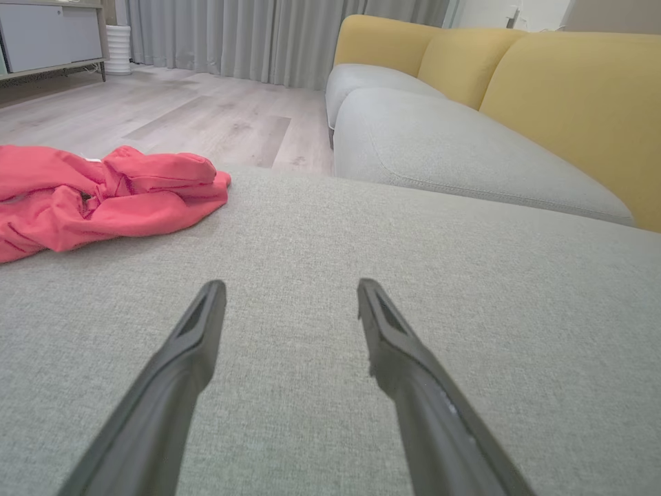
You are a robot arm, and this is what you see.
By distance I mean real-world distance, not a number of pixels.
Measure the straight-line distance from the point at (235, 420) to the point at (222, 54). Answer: approx 390.9 cm
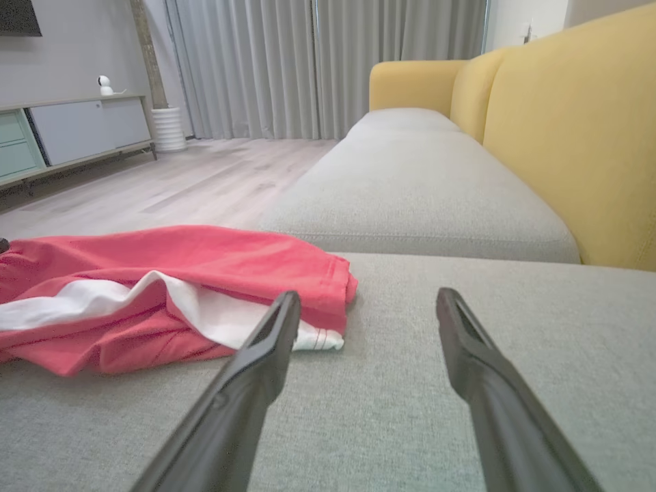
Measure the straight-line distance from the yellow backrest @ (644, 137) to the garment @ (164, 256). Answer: approx 58.3 cm
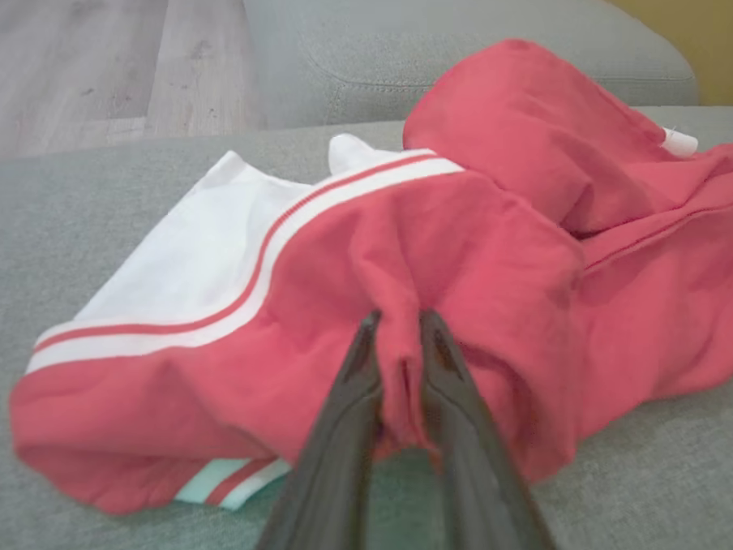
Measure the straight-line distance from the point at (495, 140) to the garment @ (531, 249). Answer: approx 5.0 cm
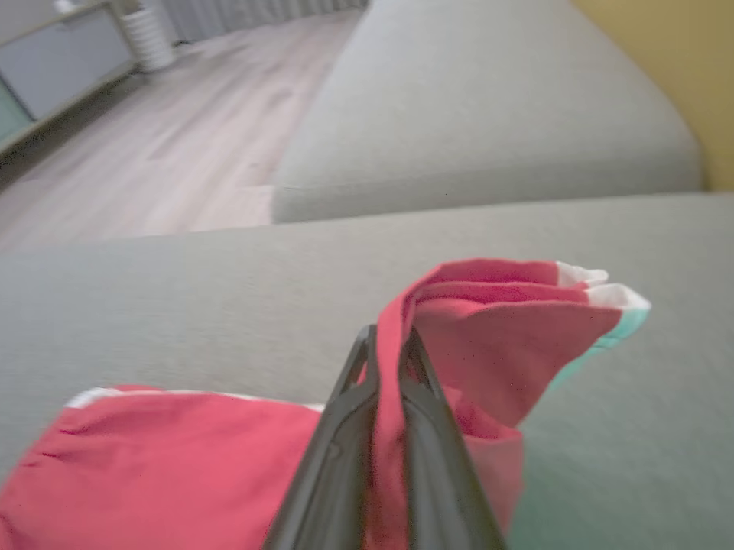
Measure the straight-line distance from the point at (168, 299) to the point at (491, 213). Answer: approx 28.2 cm
